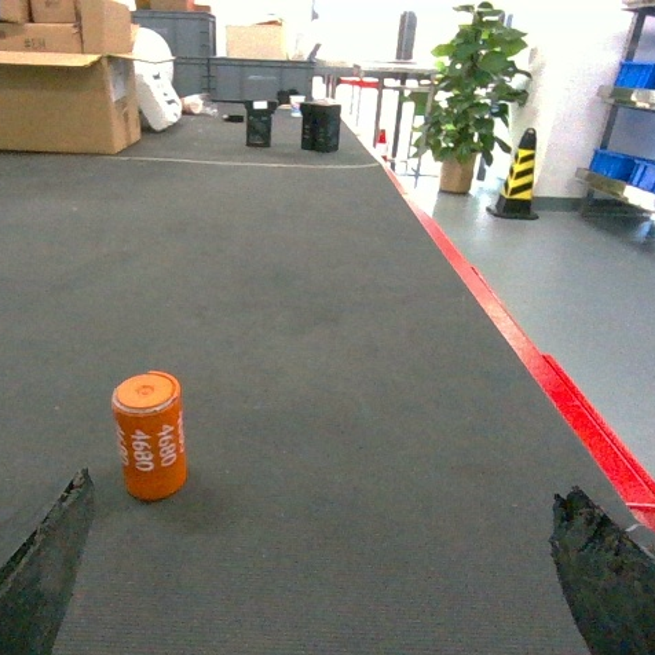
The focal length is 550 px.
What's the camera's distance to the cap located at column 147, row 391?
Answer: 0.352 metres.
Is the cap located at column 147, row 391 small enough across to fit a 0.08 metres opening? Yes or no?
Answer: Yes.
